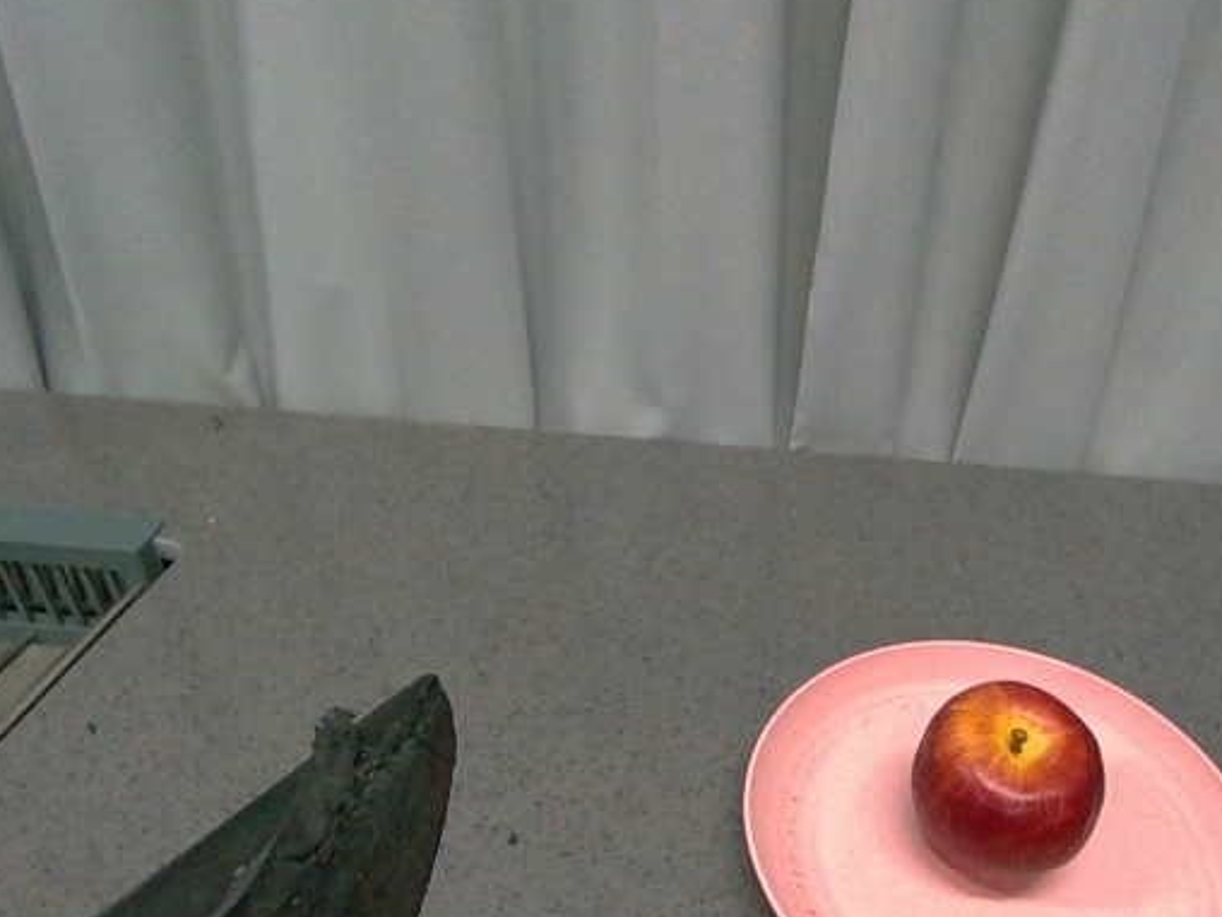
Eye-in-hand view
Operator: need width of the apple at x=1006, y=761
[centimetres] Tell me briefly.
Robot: Width-wise, the apple at x=1006, y=761 comes in at 7.5 cm.
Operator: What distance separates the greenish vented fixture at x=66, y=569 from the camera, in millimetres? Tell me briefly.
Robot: The estimated depth of the greenish vented fixture at x=66, y=569 from the camera is 609 mm.
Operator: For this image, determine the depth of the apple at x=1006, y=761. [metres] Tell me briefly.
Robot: From the viewpoint of this photo, the apple at x=1006, y=761 is 0.384 m away.
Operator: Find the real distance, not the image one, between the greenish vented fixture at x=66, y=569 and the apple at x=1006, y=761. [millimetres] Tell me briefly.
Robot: Going straight from the greenish vented fixture at x=66, y=569 to the apple at x=1006, y=761 covers 591 mm.
